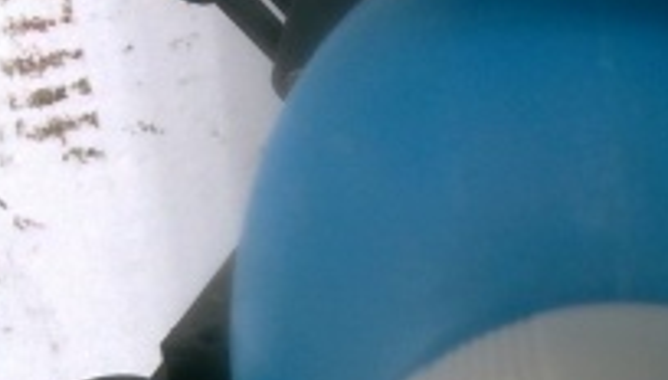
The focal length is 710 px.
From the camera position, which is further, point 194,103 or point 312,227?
point 194,103

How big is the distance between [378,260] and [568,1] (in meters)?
0.04

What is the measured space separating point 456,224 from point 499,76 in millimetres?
17

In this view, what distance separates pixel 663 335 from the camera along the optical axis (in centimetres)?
6.2

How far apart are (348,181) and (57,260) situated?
224mm

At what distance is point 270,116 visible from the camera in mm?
252

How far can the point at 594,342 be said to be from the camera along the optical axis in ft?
0.21

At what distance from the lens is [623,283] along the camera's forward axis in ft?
0.23

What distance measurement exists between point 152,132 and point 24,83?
45 mm

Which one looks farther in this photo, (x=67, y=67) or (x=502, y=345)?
(x=67, y=67)

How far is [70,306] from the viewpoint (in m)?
0.28

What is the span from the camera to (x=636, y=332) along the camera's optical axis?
0.06 metres

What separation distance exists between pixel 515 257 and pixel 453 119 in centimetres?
1.7

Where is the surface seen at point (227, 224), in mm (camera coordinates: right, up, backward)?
(-37, -13, -265)

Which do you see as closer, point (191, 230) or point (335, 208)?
point (335, 208)

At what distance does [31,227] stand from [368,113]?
22.7 cm

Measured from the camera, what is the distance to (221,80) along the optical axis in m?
0.25

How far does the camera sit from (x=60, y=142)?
0.27 meters

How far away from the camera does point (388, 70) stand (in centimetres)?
8.3

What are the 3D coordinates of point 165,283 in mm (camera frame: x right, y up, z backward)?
(-62, -35, -275)

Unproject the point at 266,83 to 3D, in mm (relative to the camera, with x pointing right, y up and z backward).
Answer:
(-21, 35, -249)
